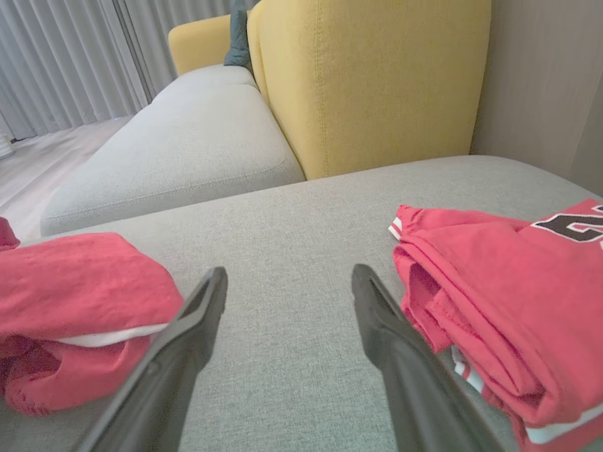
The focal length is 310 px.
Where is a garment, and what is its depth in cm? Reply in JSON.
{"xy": [59, 276], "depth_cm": 19.5}
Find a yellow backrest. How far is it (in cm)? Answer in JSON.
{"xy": [373, 81], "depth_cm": 48.1}
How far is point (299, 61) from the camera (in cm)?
52.0
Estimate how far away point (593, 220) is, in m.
0.23
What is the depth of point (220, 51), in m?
2.39
